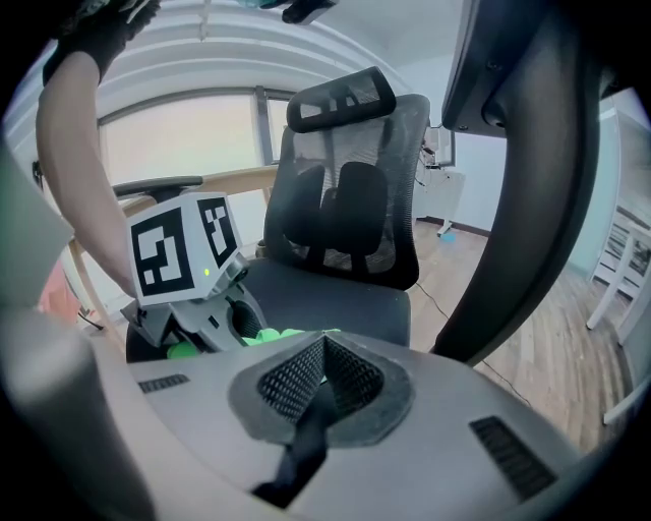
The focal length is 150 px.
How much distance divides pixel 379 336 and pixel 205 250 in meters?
0.221

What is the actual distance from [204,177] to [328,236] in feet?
1.593

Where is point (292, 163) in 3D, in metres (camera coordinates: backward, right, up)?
(-0.447, -0.116, 0.303)

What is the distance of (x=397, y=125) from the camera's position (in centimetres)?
29.0

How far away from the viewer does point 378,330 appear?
0.205 metres

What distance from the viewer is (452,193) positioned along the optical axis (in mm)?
1644

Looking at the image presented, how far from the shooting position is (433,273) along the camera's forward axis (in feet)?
3.197

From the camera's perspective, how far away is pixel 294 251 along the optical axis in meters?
0.487

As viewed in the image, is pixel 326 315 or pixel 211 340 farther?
pixel 326 315

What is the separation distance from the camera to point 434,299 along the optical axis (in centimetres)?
75.8

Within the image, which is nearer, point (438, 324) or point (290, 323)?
point (290, 323)

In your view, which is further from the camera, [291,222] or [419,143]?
[291,222]

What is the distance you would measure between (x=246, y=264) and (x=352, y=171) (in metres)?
0.341

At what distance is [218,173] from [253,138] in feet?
4.193

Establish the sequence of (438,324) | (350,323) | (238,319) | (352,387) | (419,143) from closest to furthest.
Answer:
(352,387)
(238,319)
(350,323)
(419,143)
(438,324)

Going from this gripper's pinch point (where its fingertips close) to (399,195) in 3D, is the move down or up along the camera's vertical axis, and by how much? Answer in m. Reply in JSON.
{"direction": "up", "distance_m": 0.183}

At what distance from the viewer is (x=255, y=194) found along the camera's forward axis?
149.0 cm

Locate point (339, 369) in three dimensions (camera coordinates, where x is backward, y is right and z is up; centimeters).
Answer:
(-8.6, 0.7, -7.4)

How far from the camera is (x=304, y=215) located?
431mm

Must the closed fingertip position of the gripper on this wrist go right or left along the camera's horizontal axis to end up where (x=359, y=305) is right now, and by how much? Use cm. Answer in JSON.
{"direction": "right", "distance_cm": 6.4}

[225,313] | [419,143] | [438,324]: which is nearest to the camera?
[225,313]

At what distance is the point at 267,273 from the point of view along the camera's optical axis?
0.400 meters

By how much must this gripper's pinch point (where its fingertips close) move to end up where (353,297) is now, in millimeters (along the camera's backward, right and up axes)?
(-183, 57, -27)

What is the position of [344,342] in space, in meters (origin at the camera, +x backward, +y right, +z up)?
(-0.089, 0.010, -0.054)

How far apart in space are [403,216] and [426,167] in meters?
1.714

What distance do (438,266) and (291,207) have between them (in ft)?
3.835

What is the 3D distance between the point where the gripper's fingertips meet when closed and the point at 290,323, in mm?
151
